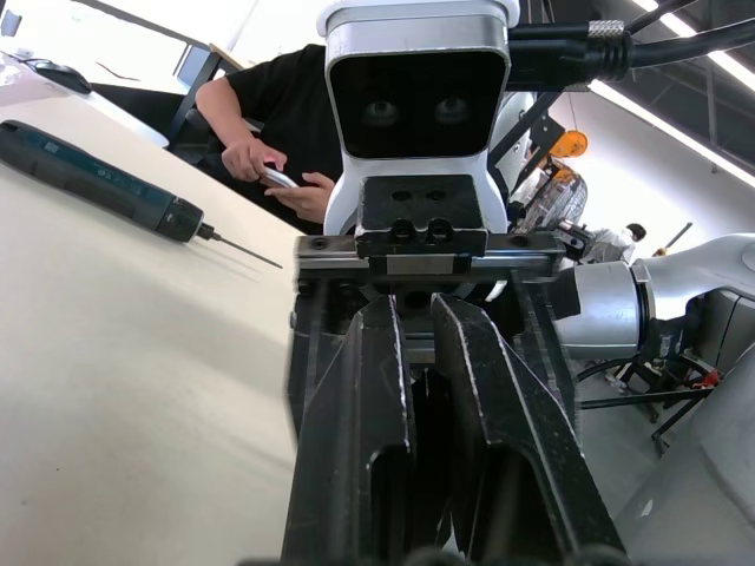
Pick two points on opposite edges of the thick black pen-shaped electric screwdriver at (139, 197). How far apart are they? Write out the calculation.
Actual size ≈ 3.5 cm
Endpoints: (129, 218), (147, 183)
Size in the image = √((147 − 129)² + (218 − 183)²) = 39 px
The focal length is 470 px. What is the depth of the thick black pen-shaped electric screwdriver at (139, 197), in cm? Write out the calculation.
Depth = focal length × actual size ÷ size in the image = 470 × 3.5 ÷ 39 = 42.2 cm
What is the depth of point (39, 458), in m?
0.214
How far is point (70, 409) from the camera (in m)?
0.243
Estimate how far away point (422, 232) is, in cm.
12.7
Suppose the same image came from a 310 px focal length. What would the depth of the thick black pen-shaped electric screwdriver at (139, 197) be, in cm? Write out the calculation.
Depth = focal length × actual size ÷ size in the image = 310 × 3.5 ÷ 39 = 27.8 cm
